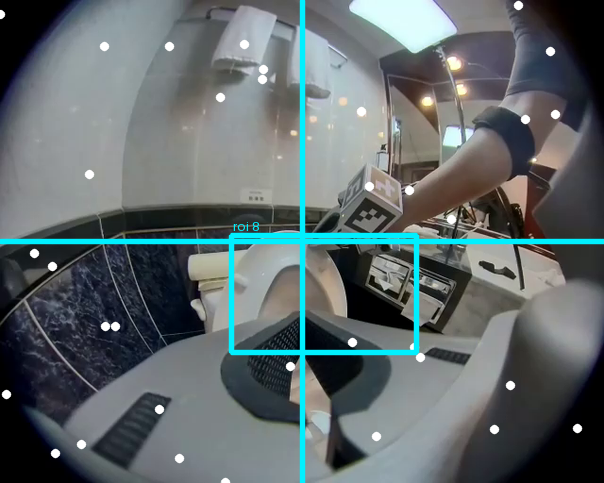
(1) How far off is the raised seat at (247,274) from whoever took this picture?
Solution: 26.5 centimetres
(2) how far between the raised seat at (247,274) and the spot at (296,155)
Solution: 41.9 centimetres
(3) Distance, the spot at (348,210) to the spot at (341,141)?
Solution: 52.9 centimetres
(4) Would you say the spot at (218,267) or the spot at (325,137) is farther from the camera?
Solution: The spot at (325,137)
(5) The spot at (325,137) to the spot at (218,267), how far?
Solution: 59.1 centimetres
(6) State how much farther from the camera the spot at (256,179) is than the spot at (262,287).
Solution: 15.8 centimetres
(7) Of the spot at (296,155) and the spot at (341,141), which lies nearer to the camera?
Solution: The spot at (296,155)
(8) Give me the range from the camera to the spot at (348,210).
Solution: 18.1 centimetres
